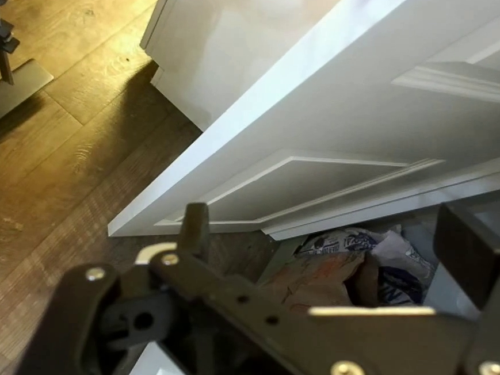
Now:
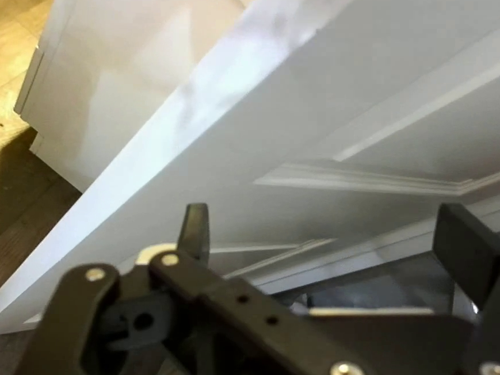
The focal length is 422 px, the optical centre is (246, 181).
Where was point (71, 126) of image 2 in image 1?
[189, 59]
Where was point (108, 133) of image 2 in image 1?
[223, 65]
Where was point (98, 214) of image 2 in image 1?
[259, 109]
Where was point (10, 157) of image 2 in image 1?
[135, 89]
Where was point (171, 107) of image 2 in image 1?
[342, 12]
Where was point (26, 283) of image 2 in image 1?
[177, 178]
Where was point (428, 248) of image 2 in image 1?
out of view
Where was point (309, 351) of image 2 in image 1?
on the gripper
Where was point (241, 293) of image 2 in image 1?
on the gripper
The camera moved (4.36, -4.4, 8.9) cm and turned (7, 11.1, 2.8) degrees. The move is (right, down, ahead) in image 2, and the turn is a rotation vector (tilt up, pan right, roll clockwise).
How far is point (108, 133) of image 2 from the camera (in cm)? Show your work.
In image 1: (223, 65)
Lens distortion: small
Without the rotation = (223, 65) rotated by (-7, -11.1, -2.8) degrees = (136, 120)
Disparity in x = 136 − 108 = 28 px
Pixels from centre = 136 − 246 = -110 px
Depth = (focal length × move right − pixels from centre × move ahead) ÷ disparity = (422 × 4.36 − (-110) × 8.9) ÷ 28 = (1839.92 − (-979)) ÷ 28 = 2818.92 ÷ 28 = 100.7 cm
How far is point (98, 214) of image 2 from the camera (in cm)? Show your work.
In image 1: (259, 109)
Lens distortion: small
Without the rotation = (259, 109) rotated by (-7, -11.1, -2.8) degrees = (175, 162)
Disparity in x = 175 − 98 = 77 px
Pixels from centre = 175 − 246 = -71 px
Depth = (focal length × move right − pixels from centre × move ahead) ÷ disparity = (422 × 4.36 − (-71) × 8.9) ÷ 77 = (1839.92 − (-631.9)) ÷ 77 = 2471.82 ÷ 77 = 32.1 cm
